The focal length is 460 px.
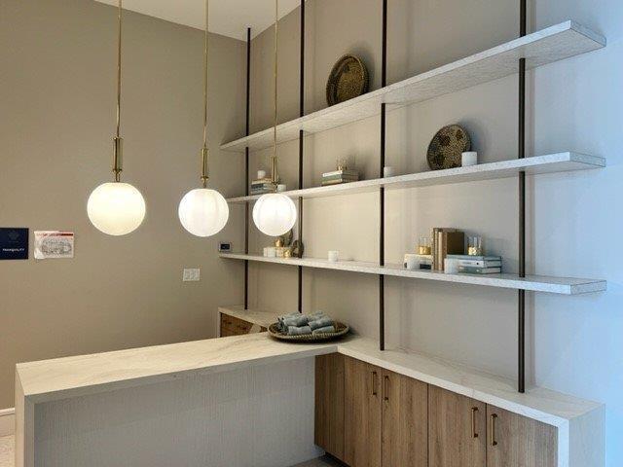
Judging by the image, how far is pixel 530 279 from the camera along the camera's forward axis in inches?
77.5

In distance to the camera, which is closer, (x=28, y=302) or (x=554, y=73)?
(x=554, y=73)

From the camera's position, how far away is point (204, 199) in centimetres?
203

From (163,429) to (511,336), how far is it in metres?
1.89

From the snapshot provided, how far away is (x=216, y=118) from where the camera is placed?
4371 mm

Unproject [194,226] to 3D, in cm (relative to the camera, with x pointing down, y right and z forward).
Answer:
(-3, -52, 204)

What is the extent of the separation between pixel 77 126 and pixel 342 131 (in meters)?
2.13

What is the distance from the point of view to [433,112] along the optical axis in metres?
2.68

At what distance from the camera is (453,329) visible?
2.55 meters

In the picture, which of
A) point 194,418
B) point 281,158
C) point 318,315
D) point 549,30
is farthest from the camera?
point 281,158

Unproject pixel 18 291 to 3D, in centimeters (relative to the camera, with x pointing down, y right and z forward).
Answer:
(44, -221, 345)

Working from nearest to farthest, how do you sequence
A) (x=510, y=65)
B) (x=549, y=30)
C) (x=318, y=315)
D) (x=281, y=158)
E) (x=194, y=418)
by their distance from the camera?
(x=549, y=30)
(x=510, y=65)
(x=194, y=418)
(x=318, y=315)
(x=281, y=158)

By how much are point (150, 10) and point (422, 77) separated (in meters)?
2.75

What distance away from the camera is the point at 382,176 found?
286 centimetres

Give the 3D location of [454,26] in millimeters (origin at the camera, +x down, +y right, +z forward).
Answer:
(-1160, 800, 2570)

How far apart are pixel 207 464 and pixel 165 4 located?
3.50m

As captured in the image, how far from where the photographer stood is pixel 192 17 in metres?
4.07

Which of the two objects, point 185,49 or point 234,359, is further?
point 185,49

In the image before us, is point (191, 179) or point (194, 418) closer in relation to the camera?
point (194, 418)

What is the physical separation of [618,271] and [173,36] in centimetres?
389

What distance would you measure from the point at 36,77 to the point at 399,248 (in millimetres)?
3040

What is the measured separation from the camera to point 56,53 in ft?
11.9

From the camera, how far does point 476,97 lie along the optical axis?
2443 millimetres
